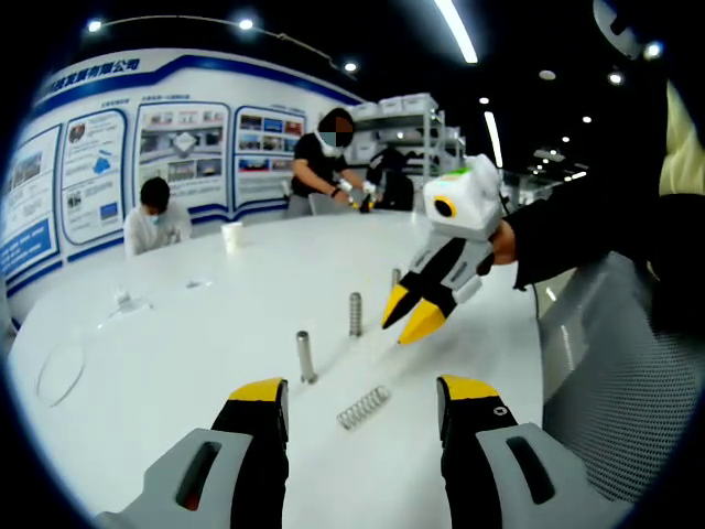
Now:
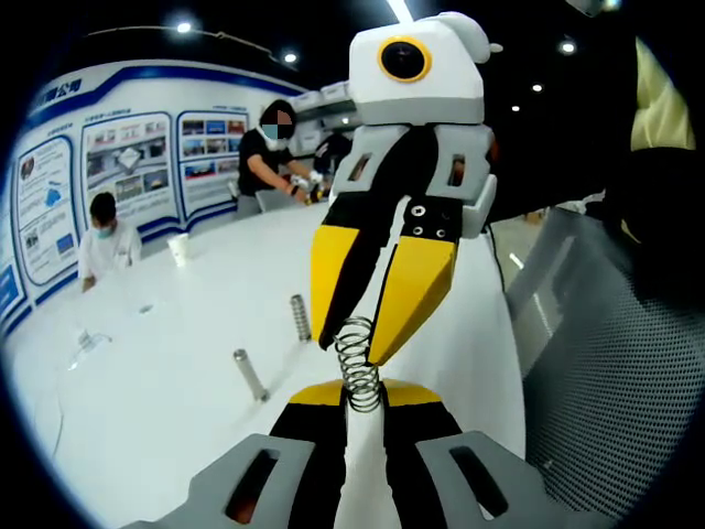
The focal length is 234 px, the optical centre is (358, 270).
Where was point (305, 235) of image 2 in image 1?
[357, 242]
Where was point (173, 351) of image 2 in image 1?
[221, 327]
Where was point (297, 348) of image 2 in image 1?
[347, 342]
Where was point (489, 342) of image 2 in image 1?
[519, 360]
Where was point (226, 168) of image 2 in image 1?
[280, 166]
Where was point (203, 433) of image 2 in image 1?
hidden
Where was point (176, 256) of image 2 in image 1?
[228, 242]
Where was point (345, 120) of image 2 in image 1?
[400, 135]
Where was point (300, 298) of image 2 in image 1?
[359, 296]
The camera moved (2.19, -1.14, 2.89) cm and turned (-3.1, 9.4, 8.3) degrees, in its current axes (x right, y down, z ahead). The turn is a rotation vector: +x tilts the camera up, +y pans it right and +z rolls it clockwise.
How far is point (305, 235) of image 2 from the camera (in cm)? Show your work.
Same point in image 1: (357, 242)
Lens distortion: small
Without the rotation = (357, 242) rotated by (3.1, -9.4, -8.3) degrees = (313, 232)
Parallax in x = 313 - 305 = 8 px, too small to triangulate
Depth ≈ 71.5 cm
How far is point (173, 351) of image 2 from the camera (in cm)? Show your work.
Same point in image 1: (221, 327)
Lens distortion: too large to triangulate
Depth ≈ 22.9 cm
